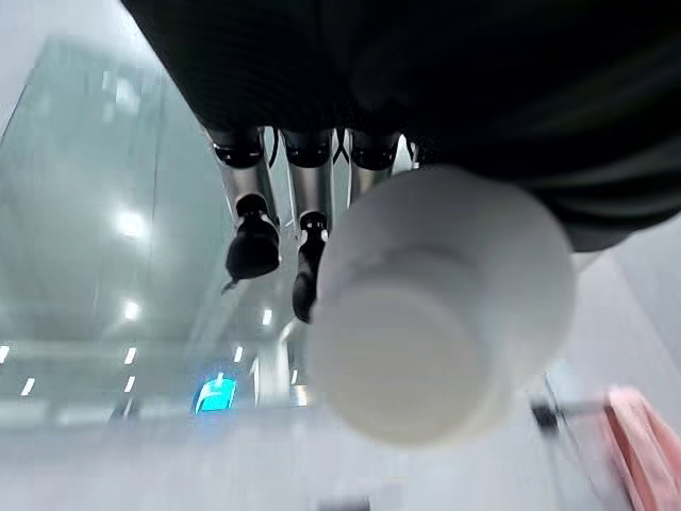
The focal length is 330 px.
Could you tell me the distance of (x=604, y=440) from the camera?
0.750 m

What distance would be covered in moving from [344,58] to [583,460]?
2.964 feet

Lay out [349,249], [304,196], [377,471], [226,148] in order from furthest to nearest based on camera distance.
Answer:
1. [377,471]
2. [304,196]
3. [226,148]
4. [349,249]

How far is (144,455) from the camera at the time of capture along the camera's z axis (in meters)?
0.372

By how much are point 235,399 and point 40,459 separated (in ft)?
0.640

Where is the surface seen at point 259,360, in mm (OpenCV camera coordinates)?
(-125, 119, 483)

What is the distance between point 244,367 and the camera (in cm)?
46.9

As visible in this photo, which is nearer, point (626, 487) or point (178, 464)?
point (178, 464)

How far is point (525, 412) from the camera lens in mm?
680

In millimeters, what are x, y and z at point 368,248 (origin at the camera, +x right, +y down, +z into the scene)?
(5, -6, 66)

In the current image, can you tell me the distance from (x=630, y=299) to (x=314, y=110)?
1516mm

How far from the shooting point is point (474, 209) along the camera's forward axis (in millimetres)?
61

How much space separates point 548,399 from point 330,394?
839 millimetres

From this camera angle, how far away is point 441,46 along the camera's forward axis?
1.79 inches

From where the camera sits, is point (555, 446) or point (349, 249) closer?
point (349, 249)

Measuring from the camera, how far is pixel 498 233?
5.9cm

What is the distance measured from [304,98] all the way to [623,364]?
1211mm

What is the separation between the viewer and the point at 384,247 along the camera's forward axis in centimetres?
6.3

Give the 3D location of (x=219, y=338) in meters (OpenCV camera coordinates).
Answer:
(-0.178, 0.085, 0.473)

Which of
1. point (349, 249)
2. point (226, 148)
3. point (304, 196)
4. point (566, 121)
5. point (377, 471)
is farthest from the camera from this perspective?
point (377, 471)

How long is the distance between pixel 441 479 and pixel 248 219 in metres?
0.553

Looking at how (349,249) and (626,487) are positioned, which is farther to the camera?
(626,487)

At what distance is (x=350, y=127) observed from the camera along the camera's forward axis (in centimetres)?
8.1
